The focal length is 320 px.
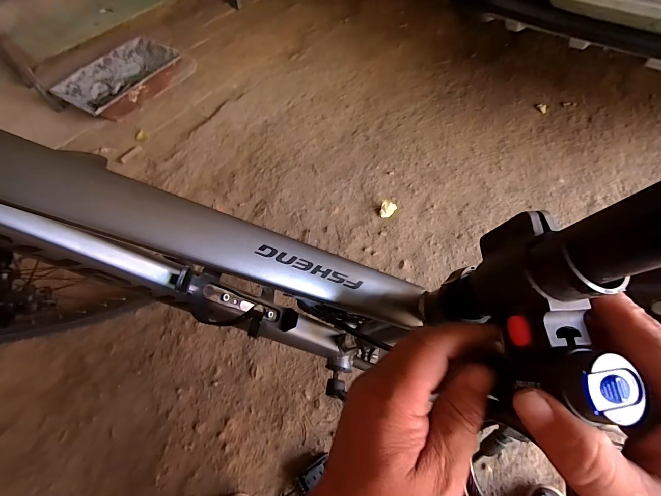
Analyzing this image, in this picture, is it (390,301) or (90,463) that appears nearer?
(390,301)

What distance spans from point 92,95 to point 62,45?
0.294 metres

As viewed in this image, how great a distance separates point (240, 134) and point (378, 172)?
542 mm

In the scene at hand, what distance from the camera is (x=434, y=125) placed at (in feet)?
3.948

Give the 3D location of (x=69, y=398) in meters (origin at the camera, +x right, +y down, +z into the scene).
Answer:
(-0.605, 0.350, 0.753)

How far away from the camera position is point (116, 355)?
802 mm

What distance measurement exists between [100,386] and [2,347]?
256mm

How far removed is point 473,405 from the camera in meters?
0.171

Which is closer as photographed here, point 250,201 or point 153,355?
point 153,355

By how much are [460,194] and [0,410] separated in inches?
53.04

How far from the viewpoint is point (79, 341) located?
0.816 meters

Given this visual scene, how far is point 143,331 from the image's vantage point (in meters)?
0.823

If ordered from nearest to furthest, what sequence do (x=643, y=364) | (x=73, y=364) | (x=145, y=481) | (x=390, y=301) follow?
(x=643, y=364), (x=390, y=301), (x=145, y=481), (x=73, y=364)

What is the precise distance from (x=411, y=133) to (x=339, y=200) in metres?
0.413

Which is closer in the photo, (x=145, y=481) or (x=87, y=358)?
(x=145, y=481)

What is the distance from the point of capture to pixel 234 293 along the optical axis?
36.5cm

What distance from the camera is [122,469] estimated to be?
694 mm

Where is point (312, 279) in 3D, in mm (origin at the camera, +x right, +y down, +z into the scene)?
(-13, 22, 230)

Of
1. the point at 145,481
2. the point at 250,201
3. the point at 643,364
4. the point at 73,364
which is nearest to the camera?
the point at 643,364

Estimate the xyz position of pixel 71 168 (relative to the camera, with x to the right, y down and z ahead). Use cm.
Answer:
(-15.5, -4.8, 19.4)

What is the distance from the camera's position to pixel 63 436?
72.3cm

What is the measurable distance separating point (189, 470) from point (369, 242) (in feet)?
2.294

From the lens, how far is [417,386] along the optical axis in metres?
0.168
